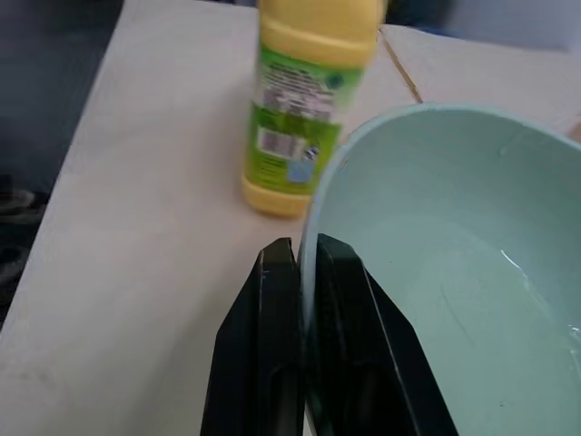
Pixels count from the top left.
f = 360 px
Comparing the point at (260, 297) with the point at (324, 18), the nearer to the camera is the point at (260, 297).
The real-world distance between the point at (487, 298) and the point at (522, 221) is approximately 3.6 cm.
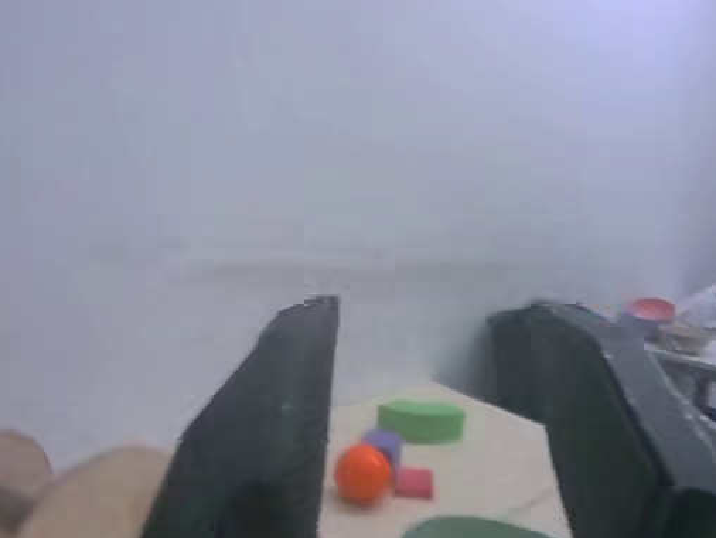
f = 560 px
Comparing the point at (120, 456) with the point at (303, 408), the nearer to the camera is the point at (303, 408).
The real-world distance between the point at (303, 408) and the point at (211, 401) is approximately 1.2 cm.
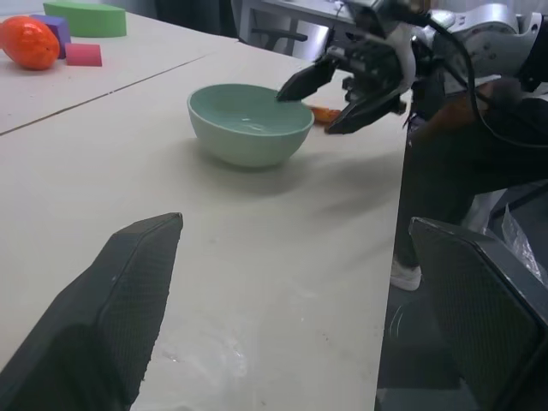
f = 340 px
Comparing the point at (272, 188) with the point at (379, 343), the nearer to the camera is the point at (379, 343).
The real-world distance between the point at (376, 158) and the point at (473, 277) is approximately 35.5 cm.
